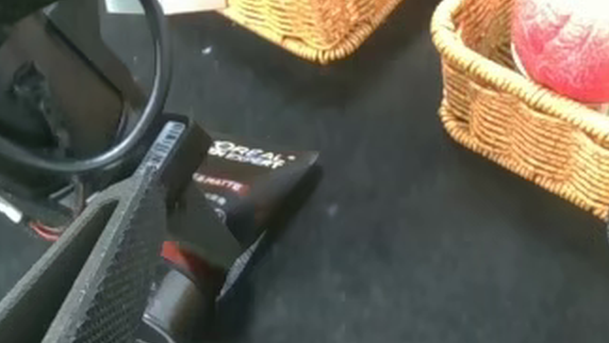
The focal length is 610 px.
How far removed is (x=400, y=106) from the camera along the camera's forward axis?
354 mm

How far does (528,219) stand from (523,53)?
86mm

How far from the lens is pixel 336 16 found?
1.197ft

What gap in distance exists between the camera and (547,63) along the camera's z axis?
24.5cm

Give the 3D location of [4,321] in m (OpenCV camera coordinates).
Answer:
(-0.044, 0.022, 0.090)

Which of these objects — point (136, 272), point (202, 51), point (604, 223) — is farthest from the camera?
point (202, 51)

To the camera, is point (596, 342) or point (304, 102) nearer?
point (596, 342)

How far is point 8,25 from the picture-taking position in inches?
8.19

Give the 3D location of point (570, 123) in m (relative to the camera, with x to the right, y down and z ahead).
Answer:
(0.110, -0.020, 0.250)

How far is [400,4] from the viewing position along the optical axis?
0.395 meters

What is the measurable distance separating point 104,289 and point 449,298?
0.216m

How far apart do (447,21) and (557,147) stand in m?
0.077

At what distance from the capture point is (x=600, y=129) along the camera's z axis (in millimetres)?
240

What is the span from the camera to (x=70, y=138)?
229 millimetres

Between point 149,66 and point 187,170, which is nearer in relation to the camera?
point 187,170

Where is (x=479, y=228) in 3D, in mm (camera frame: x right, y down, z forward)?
(88, 29, 301)

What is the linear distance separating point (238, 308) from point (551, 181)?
169 mm

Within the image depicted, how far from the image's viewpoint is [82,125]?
0.234 meters

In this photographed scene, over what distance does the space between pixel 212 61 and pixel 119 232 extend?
31.6 centimetres

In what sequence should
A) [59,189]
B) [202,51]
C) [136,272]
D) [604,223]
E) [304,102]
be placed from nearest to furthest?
[136,272]
[59,189]
[604,223]
[304,102]
[202,51]

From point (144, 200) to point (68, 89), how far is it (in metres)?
0.128

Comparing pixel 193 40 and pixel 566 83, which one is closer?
pixel 566 83

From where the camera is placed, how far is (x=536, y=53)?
0.811ft
